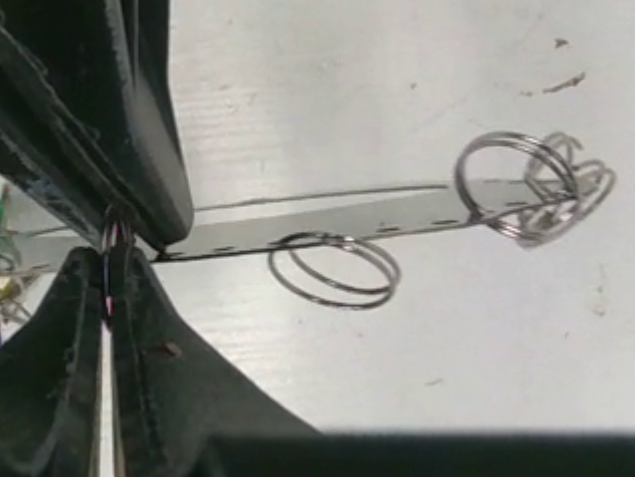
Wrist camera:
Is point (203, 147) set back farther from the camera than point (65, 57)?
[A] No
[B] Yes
[B]
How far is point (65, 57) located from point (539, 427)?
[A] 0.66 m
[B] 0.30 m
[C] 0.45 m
[B]
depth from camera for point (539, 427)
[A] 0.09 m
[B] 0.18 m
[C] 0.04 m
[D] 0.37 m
[D]
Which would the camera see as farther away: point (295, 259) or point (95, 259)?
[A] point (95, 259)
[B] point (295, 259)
[B]
